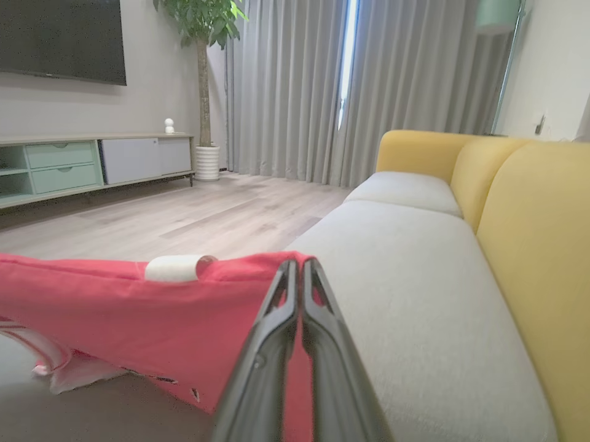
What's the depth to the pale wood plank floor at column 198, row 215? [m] 2.172 meters
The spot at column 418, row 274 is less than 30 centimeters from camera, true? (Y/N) N
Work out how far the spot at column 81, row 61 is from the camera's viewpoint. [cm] 214.3 centimeters
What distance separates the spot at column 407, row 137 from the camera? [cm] 237.9 centimeters
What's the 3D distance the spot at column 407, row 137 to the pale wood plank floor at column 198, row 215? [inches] 65.9 inches
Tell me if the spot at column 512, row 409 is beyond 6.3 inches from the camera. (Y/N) Y
